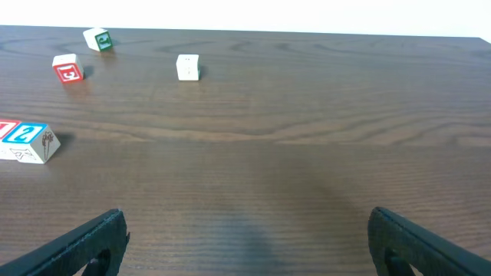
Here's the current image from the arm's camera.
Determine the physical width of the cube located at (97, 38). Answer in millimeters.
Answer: About 41 mm.
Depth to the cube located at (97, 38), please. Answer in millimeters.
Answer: Approximately 444 mm.
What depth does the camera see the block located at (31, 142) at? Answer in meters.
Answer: Somewhere near 0.244 m.
